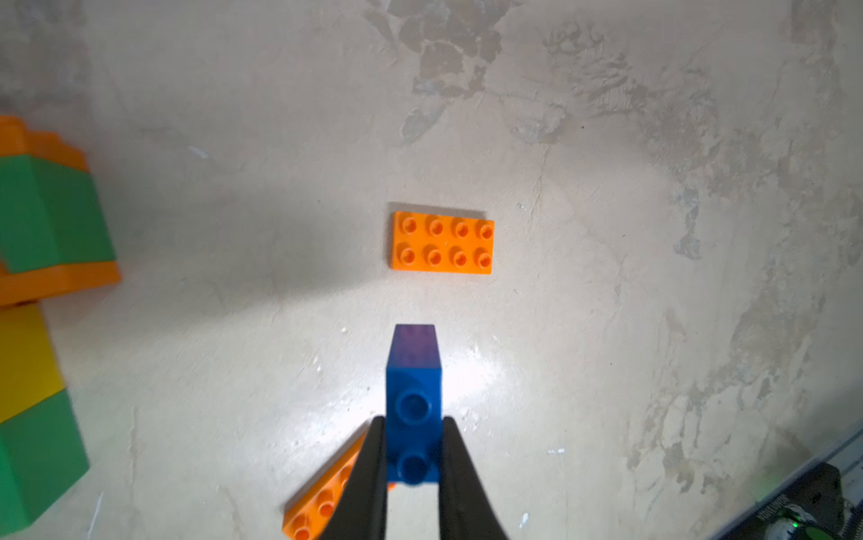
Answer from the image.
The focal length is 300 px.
**Question:** If I tell someone to run a cable straight from the camera to one object, which needs less cable, the flat orange brick at pixel (443, 243) or the dark blue lego brick at pixel (414, 397)?
a: the flat orange brick
b: the dark blue lego brick
**Answer:** b

**Question:** Suppose a radar at the camera lens pinged once. Would the echo off the flat orange brick at pixel (443, 243) arrive before the echo off the dark blue lego brick at pixel (414, 397)?
a: no
b: yes
**Answer:** a

